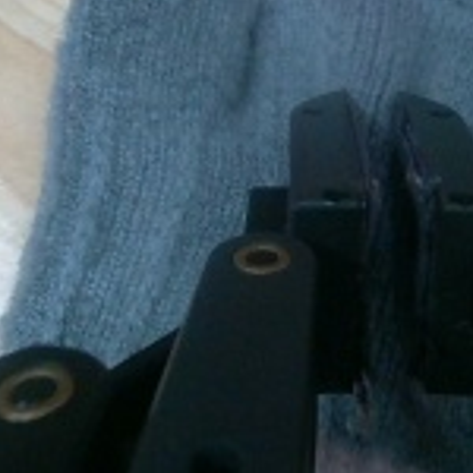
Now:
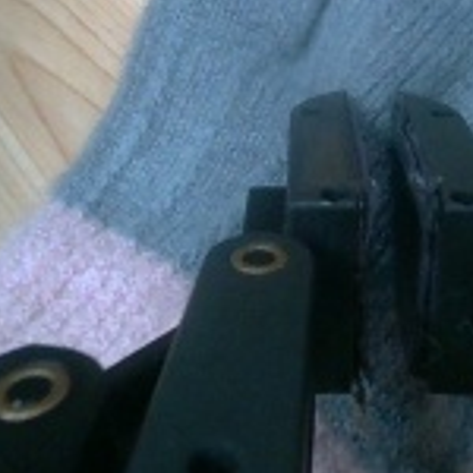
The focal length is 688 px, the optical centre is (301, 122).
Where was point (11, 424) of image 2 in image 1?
on the gripper
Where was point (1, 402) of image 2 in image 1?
on the gripper
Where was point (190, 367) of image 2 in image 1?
on the gripper
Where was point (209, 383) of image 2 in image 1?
on the gripper
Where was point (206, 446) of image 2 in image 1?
on the gripper
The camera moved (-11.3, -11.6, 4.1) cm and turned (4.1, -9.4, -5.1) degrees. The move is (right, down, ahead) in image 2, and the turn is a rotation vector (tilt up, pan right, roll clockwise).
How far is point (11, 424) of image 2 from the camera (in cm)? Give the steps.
Same point in image 1: it moves with the camera, so can't triangulate
Depth by eye ≈ 5.1 cm
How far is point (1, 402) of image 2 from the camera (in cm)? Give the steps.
Same point in image 1: it moves with the camera, so can't triangulate
Depth by eye ≈ 5.3 cm
